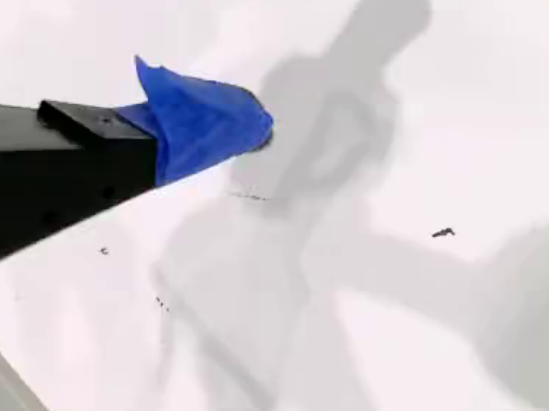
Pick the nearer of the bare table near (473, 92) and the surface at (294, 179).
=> The bare table near (473, 92).
